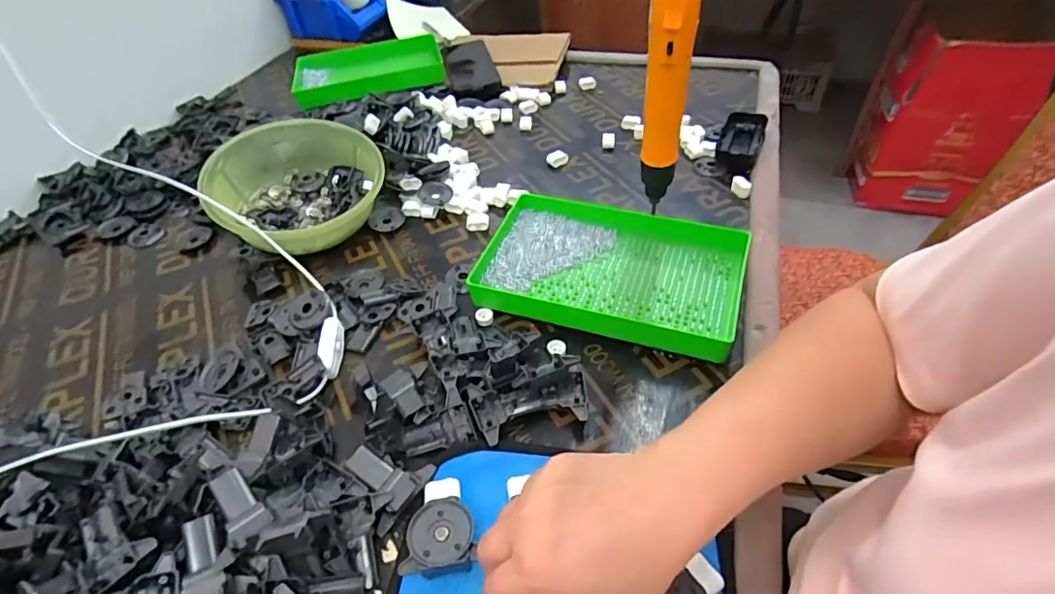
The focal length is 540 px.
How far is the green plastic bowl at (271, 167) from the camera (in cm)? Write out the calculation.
Edges: (196, 187), (381, 187)
Actual span ≈ 21.9 cm
Span in the image = 381 - 196 = 185 px
Distance from the camera = focal length · actual span / span in the image = 540 · 21.9 / 185 = 63.9 cm
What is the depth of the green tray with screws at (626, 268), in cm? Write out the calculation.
Edges: (478, 257), (741, 304)
Actual span ≈ 26.3 cm
Span in the image = √((741 - 478)² + (304 - 257)²) = 267 px
Distance from the camera = focal length · actual span / span in the image = 540 · 26.3 / 267 = 53.2 cm
